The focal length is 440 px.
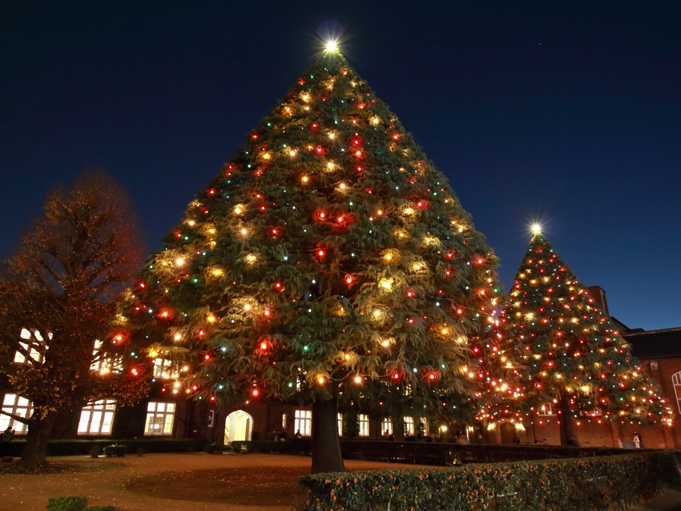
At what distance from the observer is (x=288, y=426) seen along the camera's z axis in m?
33.7

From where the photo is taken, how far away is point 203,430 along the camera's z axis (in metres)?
28.8

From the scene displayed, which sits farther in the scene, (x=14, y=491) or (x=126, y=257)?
(x=126, y=257)

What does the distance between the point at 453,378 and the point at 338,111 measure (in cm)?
802

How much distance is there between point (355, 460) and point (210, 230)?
17597mm

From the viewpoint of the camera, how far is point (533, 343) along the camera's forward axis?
21.9m

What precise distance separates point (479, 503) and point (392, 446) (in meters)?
17.7

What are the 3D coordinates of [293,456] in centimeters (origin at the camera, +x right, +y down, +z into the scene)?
(-280, 1192, 2600)

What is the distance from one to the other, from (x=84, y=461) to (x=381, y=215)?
1717 centimetres

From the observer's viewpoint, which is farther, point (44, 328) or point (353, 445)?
point (353, 445)

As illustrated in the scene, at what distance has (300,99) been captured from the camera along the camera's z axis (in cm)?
1344

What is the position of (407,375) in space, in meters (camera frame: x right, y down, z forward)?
(1.44, 2.61, 9.50)

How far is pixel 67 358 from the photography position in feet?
50.3

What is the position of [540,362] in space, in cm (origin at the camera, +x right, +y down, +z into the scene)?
(977, 520, 2132)

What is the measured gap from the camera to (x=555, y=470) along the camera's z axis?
336 inches

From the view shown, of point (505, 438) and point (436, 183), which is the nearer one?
point (436, 183)

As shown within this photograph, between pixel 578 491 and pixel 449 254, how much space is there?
5.73 meters

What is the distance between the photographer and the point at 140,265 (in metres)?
17.7

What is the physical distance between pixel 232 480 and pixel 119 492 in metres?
3.71

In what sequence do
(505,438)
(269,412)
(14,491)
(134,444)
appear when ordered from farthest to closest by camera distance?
(505,438) > (269,412) > (134,444) > (14,491)

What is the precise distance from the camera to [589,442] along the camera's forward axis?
34.7m

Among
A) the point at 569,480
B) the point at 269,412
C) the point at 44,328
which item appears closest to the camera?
the point at 569,480

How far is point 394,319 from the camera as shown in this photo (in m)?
9.43
